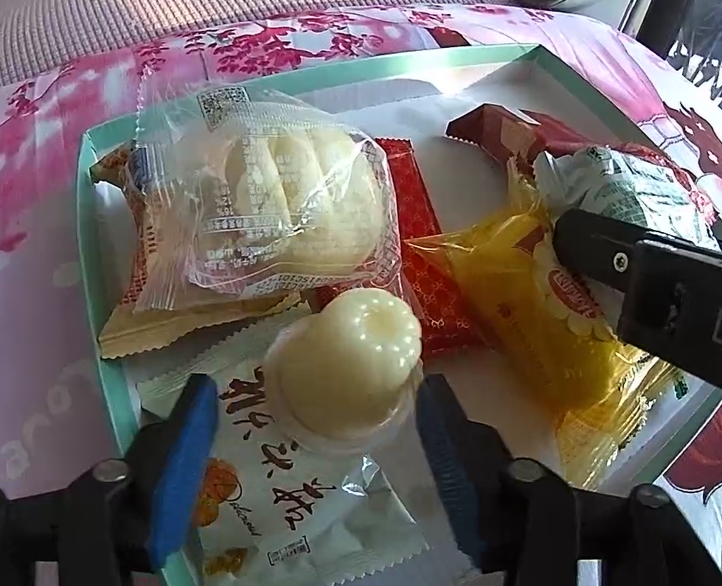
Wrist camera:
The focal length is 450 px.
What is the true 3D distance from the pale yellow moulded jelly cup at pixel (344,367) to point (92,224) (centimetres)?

Around 12.2 cm.

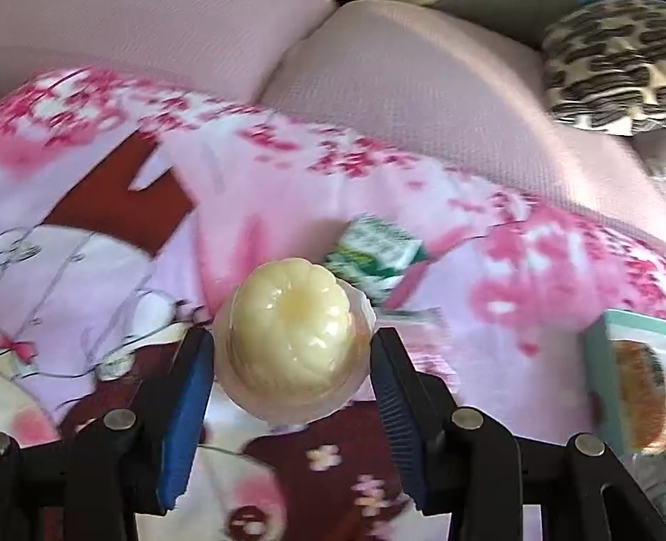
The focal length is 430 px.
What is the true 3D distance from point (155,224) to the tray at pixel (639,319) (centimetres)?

Around 34.6 cm.

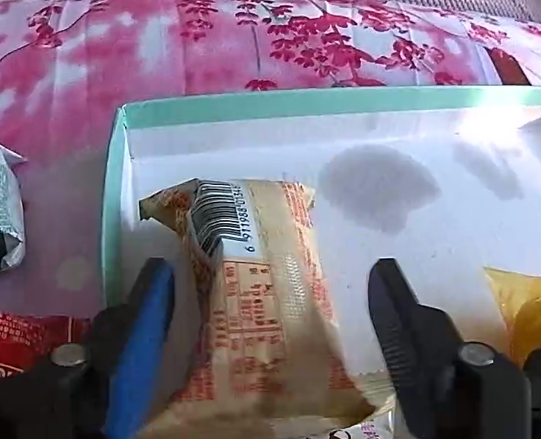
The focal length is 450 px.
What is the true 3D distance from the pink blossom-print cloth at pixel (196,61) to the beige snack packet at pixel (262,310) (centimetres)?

Around 16.3 cm.

